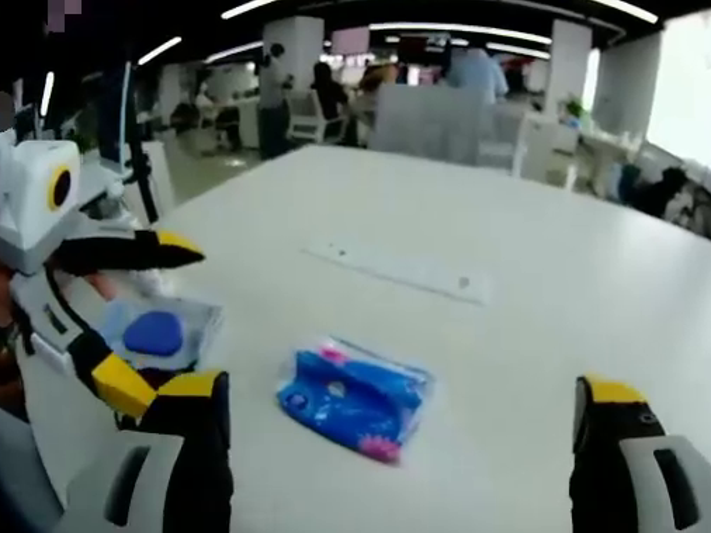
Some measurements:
The point at column 207, row 86 is farther from the camera than the power strip near column 398, row 270 by 316.9 cm.
Seen from the camera, the tissue pack near column 353, row 397 lies at a depth of 26.9 cm.
The point at column 266, row 235 has a depth from the camera of 54.7 cm.
The estimated depth of the point at column 502, row 453 from the camera is 21.6 cm.
